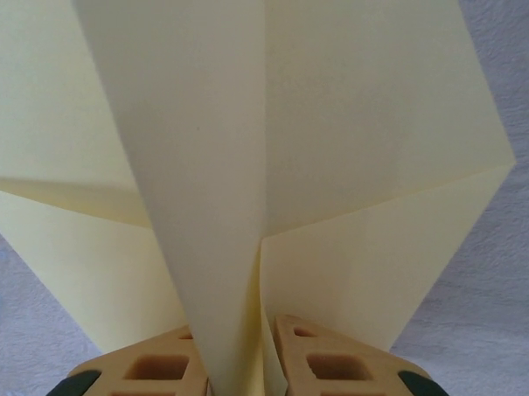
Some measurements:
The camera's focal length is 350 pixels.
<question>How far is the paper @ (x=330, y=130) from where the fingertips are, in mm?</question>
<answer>57 mm</answer>
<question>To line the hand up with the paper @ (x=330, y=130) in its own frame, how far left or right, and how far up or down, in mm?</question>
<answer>20 mm to the right; 51 mm up</answer>
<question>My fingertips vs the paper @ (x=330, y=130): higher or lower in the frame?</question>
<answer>lower</answer>
